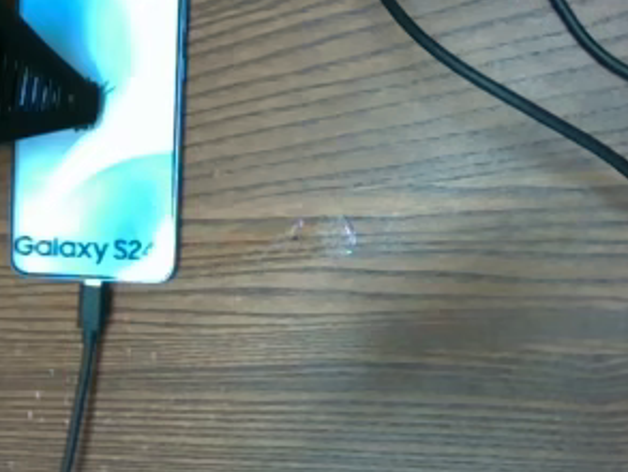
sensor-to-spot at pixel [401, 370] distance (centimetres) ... 29
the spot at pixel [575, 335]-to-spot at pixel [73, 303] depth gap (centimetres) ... 5
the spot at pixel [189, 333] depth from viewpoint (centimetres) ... 31
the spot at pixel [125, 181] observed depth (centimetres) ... 31
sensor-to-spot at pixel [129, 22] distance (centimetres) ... 31
